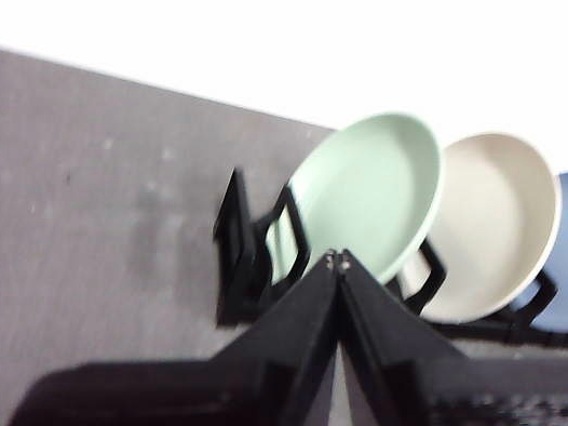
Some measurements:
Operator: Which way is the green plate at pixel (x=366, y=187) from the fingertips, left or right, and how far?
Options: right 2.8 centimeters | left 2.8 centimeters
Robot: right 2.8 centimeters
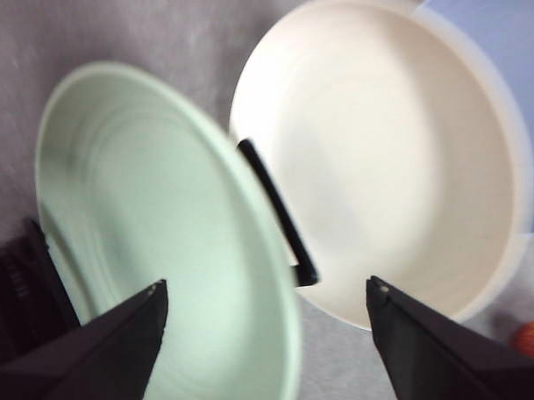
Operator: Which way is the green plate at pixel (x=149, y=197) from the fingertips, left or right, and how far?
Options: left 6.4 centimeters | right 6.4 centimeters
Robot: left 6.4 centimeters
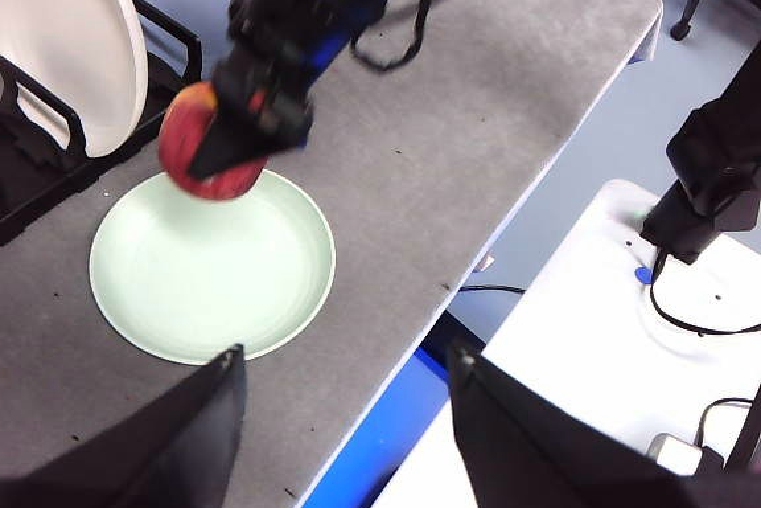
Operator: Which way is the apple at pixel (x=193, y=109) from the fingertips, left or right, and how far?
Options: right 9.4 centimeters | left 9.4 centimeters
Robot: left 9.4 centimeters
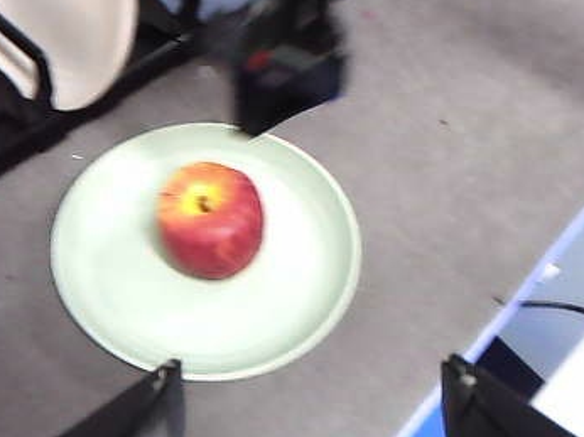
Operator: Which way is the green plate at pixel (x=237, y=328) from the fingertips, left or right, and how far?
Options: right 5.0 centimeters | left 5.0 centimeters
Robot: left 5.0 centimeters
